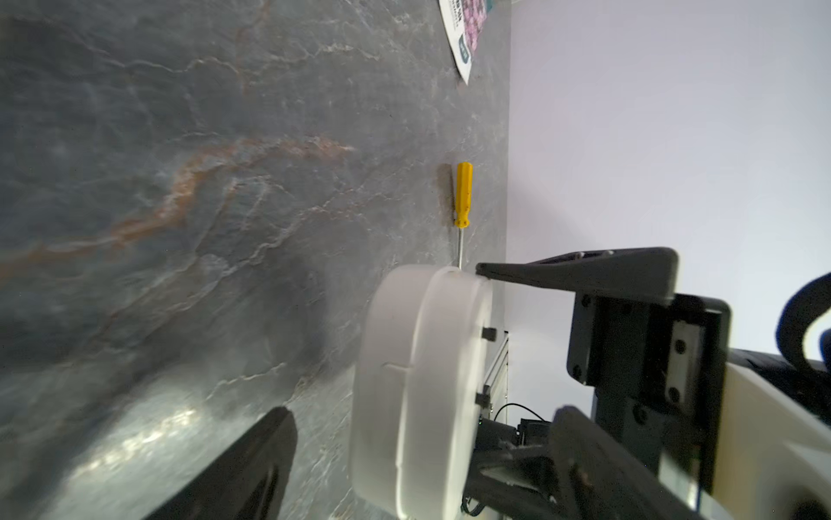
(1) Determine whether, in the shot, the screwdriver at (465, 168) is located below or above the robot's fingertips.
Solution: above
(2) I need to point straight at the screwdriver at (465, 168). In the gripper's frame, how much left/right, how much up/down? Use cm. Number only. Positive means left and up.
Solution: (-5.2, 2.3)
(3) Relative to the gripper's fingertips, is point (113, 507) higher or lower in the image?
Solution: lower
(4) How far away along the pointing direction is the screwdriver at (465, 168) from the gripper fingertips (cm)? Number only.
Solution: 26.6
